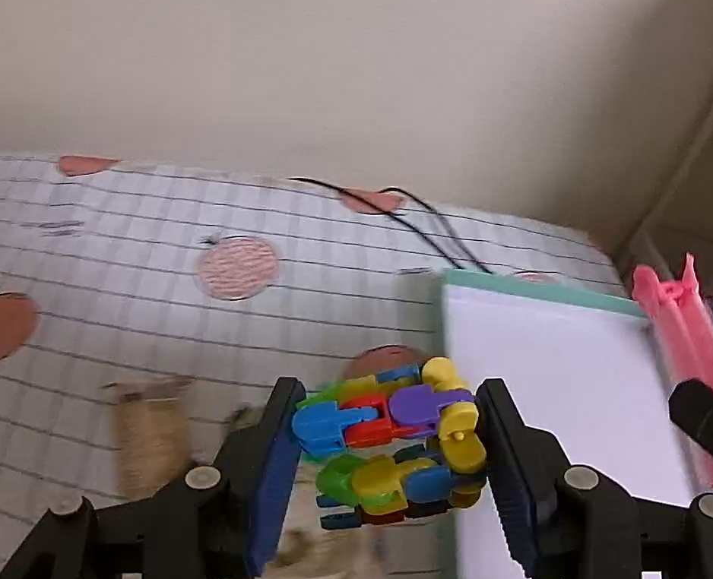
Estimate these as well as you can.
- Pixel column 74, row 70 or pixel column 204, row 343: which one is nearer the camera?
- Pixel column 204, row 343, I think.
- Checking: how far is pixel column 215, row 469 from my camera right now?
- Looks like 8.1 centimetres.
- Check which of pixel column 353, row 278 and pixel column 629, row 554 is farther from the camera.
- Pixel column 353, row 278 is farther.
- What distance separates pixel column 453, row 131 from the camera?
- Looks like 45.3 centimetres.
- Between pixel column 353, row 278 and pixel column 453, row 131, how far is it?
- roughly 20.1 centimetres
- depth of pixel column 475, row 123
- Maybe 44.8 centimetres.
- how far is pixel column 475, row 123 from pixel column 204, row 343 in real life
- Estimated: 33.8 centimetres.
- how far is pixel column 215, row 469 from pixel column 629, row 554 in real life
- Approximately 7.3 centimetres.
